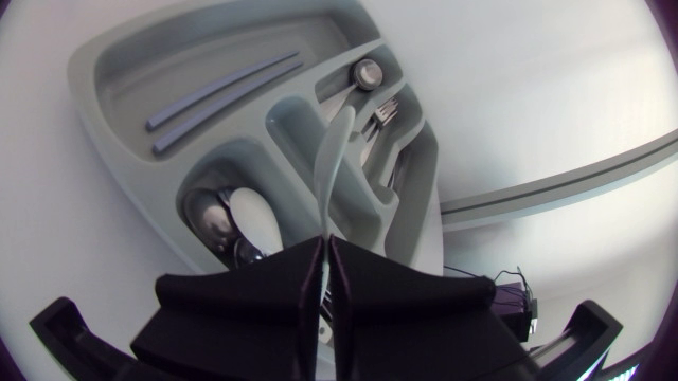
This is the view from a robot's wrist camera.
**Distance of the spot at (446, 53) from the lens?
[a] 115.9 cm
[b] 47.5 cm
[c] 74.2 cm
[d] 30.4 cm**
[b] 47.5 cm

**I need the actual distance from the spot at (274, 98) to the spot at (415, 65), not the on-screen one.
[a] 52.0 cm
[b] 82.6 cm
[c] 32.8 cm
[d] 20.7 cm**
[a] 52.0 cm

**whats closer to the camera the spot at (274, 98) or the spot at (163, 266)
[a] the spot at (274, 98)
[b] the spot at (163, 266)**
[b] the spot at (163, 266)

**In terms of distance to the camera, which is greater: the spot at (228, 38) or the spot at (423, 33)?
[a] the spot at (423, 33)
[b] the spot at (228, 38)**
[a] the spot at (423, 33)

